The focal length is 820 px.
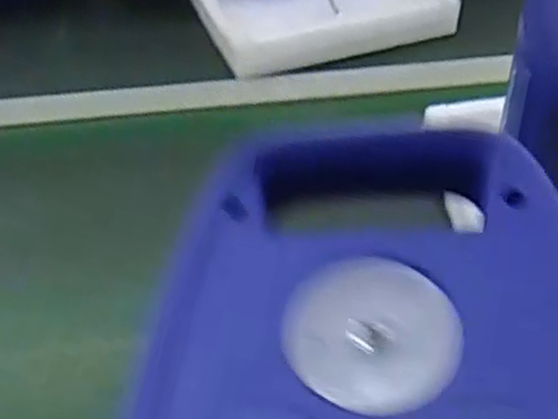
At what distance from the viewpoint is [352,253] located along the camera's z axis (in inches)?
10.72

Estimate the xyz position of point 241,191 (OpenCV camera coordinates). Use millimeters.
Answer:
(-13, -6, 291)

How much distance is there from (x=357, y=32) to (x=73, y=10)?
0.42m

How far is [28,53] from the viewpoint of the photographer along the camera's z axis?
120.5 centimetres

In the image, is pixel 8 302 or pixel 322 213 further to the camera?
pixel 8 302

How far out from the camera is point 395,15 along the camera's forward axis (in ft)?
3.48

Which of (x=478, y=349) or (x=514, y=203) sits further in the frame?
(x=514, y=203)

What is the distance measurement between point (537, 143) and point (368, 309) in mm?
392

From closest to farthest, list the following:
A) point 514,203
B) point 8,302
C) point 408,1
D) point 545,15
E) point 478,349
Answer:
1. point 478,349
2. point 514,203
3. point 545,15
4. point 8,302
5. point 408,1

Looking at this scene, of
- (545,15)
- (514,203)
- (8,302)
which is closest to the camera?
(514,203)

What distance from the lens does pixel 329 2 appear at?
1080 millimetres

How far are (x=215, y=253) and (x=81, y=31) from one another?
39.40 inches

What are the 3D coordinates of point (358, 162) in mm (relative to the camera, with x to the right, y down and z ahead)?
(29, -16, 293)

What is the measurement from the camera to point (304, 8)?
3.525ft

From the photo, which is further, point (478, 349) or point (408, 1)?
point (408, 1)

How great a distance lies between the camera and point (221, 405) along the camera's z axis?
24.3cm

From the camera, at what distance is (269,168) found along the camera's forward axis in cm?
29.5

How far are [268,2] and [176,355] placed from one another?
880 mm

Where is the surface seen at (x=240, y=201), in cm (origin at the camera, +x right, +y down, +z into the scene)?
(-1.3, -0.2, 29.0)

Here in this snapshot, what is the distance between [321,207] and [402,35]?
0.81 meters

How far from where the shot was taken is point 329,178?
0.29 metres

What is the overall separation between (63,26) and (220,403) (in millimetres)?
1040

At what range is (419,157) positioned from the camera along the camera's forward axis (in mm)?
291
